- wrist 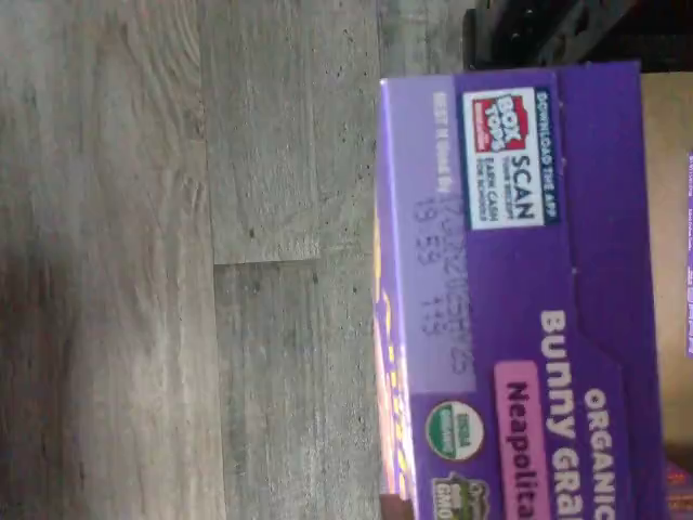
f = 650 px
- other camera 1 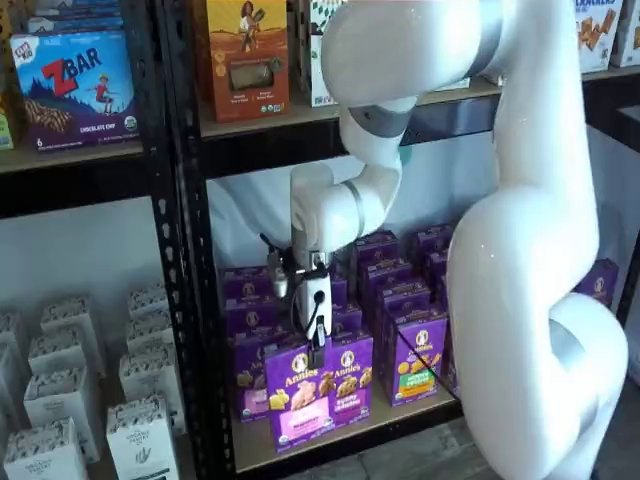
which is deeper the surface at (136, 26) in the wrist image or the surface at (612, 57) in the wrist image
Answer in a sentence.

The surface at (136, 26) in the wrist image is further.

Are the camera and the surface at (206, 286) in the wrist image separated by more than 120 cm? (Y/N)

N

